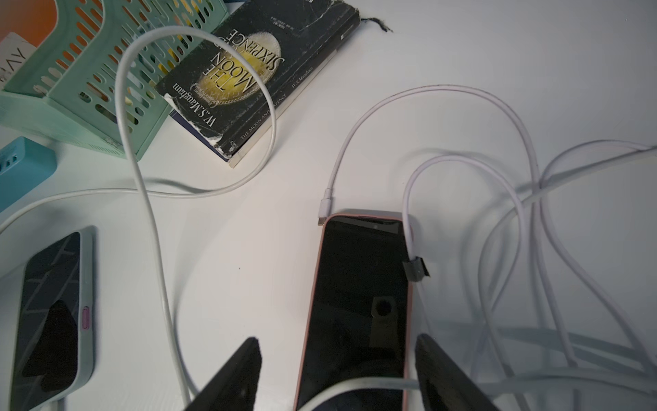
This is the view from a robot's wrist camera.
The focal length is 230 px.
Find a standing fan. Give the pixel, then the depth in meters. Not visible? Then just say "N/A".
N/A
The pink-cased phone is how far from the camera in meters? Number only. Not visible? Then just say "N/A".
0.177
